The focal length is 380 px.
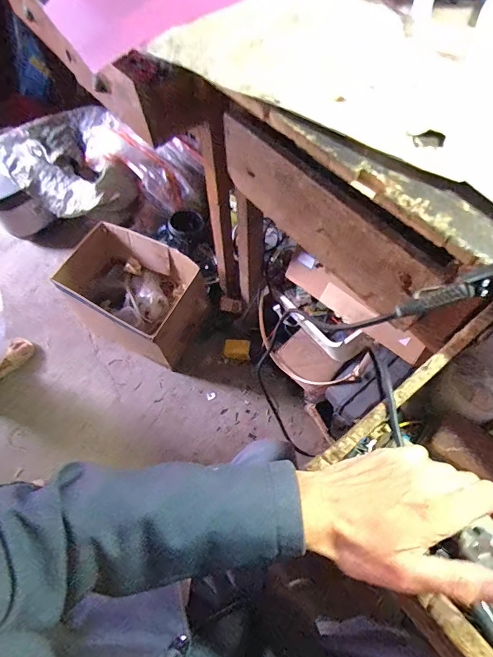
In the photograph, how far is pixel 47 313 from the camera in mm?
1213

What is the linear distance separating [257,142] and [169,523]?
0.496 meters

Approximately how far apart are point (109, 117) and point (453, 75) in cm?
112.3

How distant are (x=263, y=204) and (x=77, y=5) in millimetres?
418

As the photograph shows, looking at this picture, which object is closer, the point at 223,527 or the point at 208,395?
the point at 223,527

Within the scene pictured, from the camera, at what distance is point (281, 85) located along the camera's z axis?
0.469m

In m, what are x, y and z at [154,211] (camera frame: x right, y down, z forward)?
(-0.330, -0.420, 1.350)

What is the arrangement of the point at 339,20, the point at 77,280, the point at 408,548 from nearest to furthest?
the point at 408,548 < the point at 339,20 < the point at 77,280

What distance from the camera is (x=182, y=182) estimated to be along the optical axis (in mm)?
1293

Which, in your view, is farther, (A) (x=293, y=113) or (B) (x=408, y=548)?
(A) (x=293, y=113)

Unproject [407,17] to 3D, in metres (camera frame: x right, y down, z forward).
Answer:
(0.219, -0.424, 0.513)

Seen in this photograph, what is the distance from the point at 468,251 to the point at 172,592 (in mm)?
458

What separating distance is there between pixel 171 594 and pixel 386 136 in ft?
1.788

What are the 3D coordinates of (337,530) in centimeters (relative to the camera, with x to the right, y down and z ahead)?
(6.7, 15.0, 28.0)

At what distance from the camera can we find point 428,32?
0.507 meters

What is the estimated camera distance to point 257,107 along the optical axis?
463mm

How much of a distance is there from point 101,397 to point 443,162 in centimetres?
104.2

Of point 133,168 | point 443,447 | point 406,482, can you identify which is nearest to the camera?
point 406,482

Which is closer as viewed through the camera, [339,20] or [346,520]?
[346,520]

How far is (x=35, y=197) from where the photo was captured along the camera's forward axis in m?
1.168

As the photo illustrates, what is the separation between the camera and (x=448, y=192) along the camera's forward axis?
0.376 m

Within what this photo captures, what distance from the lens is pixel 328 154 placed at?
41.5cm

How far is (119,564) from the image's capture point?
0.943ft
